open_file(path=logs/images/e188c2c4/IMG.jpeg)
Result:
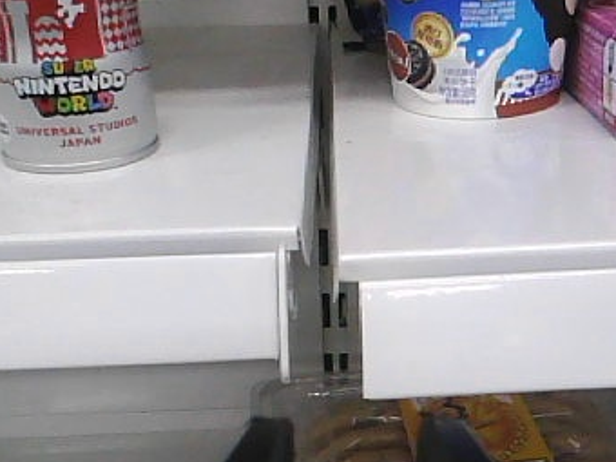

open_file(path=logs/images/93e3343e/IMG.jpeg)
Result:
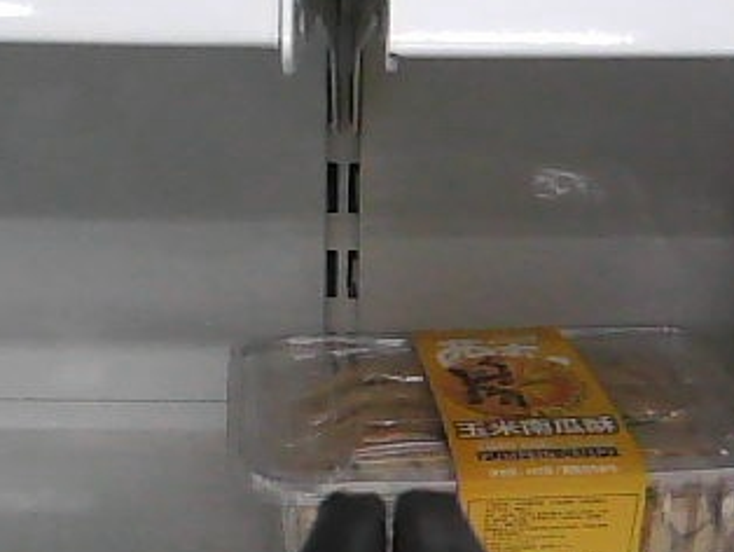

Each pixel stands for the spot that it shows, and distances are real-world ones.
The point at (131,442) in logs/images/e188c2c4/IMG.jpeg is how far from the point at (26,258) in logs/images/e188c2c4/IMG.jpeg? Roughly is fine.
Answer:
46 cm
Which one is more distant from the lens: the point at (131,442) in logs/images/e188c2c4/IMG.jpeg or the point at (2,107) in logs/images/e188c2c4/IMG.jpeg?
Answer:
the point at (131,442) in logs/images/e188c2c4/IMG.jpeg
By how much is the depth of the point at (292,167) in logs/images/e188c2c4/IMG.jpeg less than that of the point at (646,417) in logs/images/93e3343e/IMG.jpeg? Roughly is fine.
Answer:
18 cm
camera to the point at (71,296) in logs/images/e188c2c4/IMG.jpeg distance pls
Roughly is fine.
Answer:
24 cm
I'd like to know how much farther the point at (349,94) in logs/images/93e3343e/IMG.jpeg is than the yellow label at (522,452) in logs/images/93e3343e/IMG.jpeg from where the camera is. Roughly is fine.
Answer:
16 cm
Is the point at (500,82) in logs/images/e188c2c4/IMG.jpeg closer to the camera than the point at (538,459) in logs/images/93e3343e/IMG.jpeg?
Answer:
yes
